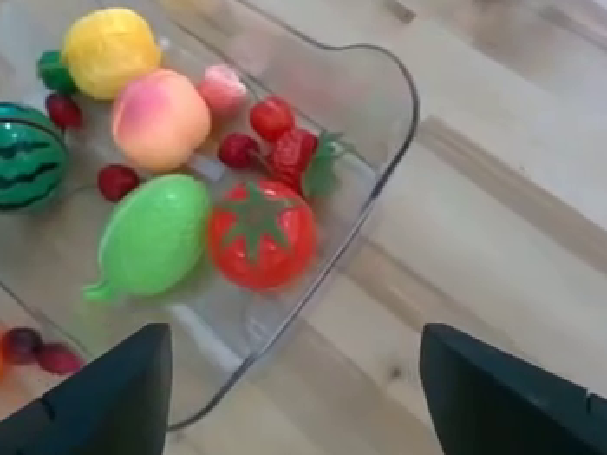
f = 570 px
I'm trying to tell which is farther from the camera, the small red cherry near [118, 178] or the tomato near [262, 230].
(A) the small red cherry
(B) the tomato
A
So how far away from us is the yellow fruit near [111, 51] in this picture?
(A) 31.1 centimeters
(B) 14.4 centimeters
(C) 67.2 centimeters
A
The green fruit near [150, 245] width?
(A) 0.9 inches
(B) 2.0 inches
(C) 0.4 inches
B
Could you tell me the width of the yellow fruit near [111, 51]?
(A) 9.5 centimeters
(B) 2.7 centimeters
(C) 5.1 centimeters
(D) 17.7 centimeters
C
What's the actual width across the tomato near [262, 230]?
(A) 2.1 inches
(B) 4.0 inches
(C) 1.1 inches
A
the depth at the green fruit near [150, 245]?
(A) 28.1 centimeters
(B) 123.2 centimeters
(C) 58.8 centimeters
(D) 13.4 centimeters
A
